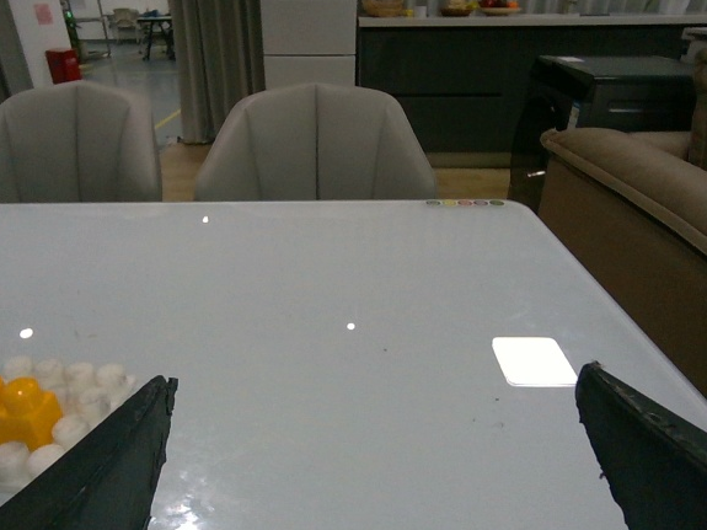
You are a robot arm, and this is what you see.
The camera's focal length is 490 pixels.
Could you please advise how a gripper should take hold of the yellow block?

Grip its opposite sides gently.

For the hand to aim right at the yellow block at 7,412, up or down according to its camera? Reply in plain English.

Down from the camera's view.

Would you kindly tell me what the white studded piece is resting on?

The white studded piece is resting on the glossy pale table.

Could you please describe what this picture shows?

Two dark gripper fingers reach over a glossy pale table with toy-like studded pieces at the left and a white square at the right, with grey chairs, a brown sofa and a dark counter behind.

